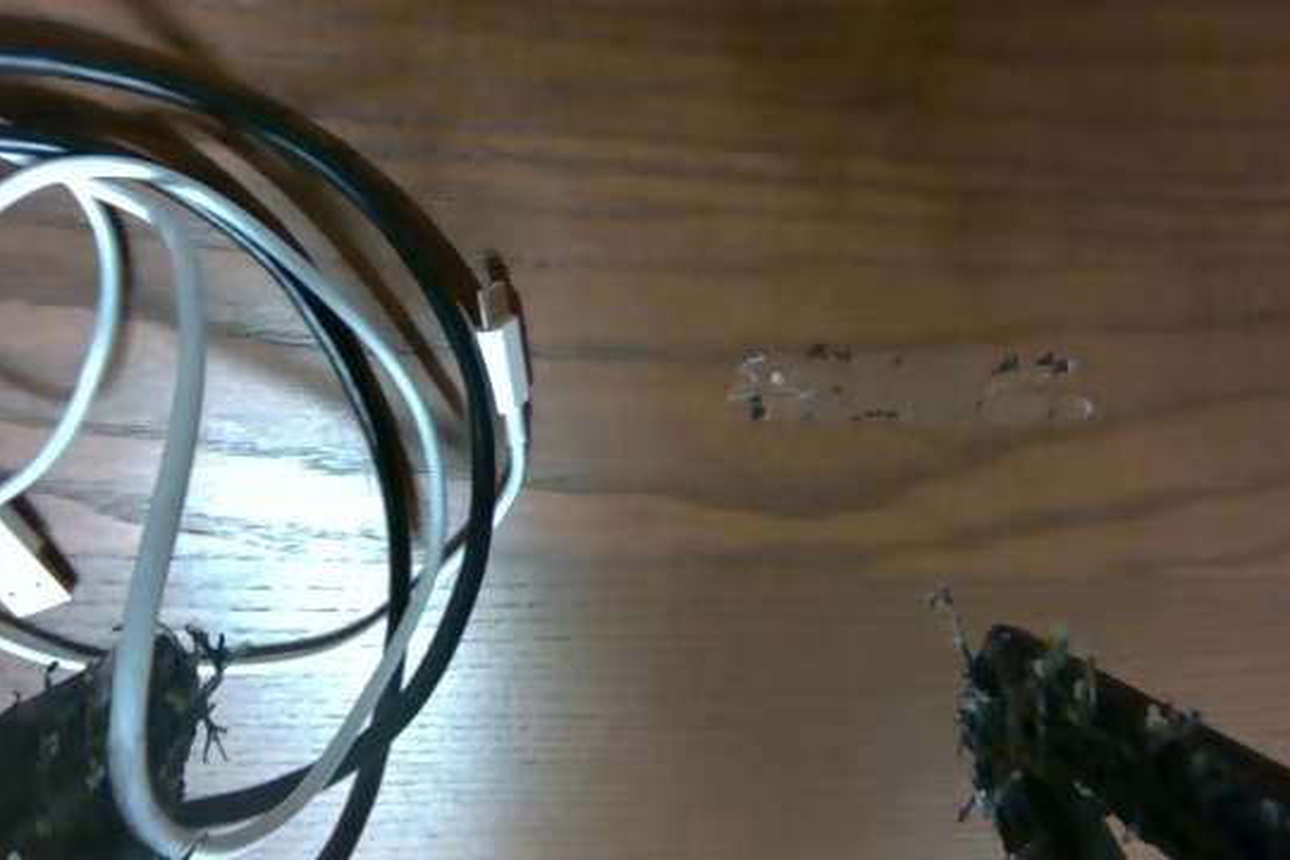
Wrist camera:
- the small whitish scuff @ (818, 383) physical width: 0.015 metres.
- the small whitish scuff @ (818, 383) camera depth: 0.159 metres.
